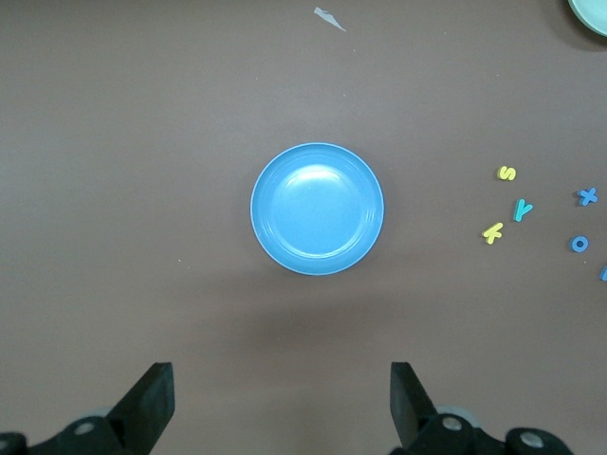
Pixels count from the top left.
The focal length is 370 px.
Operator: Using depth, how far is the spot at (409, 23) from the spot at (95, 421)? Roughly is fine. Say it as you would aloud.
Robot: sixty centimetres
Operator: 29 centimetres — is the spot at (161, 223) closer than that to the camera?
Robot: no
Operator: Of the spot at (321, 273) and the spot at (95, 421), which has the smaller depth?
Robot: the spot at (95, 421)
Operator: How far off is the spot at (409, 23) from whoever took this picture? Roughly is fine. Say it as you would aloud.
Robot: fifty-four centimetres
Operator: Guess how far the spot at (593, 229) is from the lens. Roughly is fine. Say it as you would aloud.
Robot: fifty-eight centimetres
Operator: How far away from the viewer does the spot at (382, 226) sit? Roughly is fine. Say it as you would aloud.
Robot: fifty-seven centimetres
